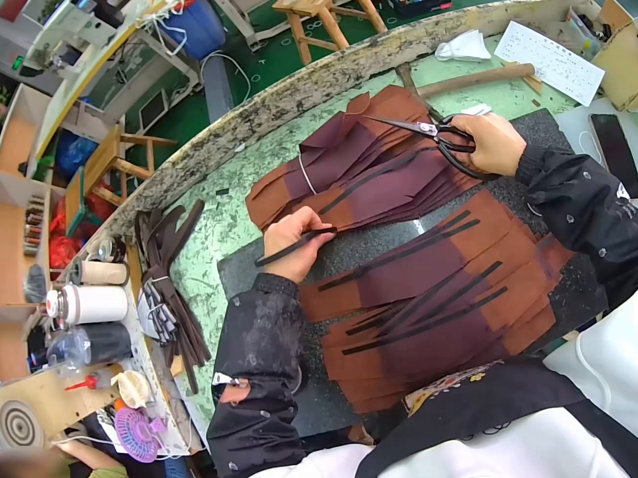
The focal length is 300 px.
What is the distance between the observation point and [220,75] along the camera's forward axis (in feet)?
4.393

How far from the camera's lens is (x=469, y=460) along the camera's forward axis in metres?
0.155

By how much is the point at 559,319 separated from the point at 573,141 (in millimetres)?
291

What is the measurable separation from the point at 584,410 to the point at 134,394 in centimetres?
74.7

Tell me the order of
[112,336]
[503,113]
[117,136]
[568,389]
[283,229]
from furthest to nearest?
[117,136] → [112,336] → [503,113] → [283,229] → [568,389]

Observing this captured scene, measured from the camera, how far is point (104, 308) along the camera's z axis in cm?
56.9

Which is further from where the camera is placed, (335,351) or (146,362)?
(146,362)

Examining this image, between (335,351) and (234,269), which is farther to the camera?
(234,269)

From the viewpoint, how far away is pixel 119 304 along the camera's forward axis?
60.7 cm

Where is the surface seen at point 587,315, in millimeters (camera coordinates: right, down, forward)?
(393, 108, 300)

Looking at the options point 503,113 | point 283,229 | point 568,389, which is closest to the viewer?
point 568,389

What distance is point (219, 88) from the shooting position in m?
1.321

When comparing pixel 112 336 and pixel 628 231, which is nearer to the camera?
pixel 628 231

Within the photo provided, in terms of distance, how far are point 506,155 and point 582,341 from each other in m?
0.222

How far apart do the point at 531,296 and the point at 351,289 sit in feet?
0.845

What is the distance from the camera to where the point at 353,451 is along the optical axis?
28.7 cm

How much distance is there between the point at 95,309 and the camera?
0.550m

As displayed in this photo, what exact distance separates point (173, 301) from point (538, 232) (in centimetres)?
65.6

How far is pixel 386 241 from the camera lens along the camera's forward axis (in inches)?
16.62

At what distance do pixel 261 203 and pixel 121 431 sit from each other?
54.9 centimetres

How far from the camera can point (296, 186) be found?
459 millimetres

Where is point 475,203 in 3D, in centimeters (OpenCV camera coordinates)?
(21.9, -5.4, 38.3)

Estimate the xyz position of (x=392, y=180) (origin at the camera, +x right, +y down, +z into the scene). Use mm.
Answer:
(101, -82, 404)
